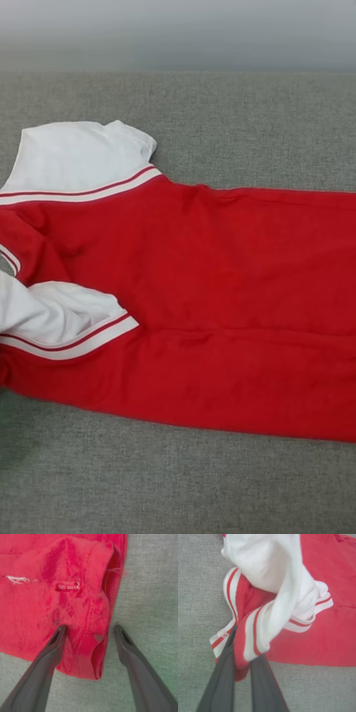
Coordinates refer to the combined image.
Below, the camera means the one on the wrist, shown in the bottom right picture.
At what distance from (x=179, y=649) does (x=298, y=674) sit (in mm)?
136

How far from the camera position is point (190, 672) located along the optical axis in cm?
11.0

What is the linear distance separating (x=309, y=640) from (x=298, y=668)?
1.43 inches

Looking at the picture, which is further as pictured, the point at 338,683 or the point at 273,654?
the point at 338,683

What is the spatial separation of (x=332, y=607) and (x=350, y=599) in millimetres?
48

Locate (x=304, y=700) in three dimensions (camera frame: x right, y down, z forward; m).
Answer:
(0.045, 0.093, 0.156)

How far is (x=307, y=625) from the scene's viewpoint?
124 mm

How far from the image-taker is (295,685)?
0.499 ft

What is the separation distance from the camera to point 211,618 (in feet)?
0.411

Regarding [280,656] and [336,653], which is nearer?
[280,656]

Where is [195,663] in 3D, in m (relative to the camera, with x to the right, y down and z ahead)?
(-0.071, 0.041, 0.112)

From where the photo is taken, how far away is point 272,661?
14.4 cm

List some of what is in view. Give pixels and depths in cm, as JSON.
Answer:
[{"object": "garment", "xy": [313, 637], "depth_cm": 16.4}]

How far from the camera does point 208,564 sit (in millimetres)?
135

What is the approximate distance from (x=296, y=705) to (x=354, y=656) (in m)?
0.108

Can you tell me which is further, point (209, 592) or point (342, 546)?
point (342, 546)

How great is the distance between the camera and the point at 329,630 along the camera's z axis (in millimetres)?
175

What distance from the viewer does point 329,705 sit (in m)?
0.169
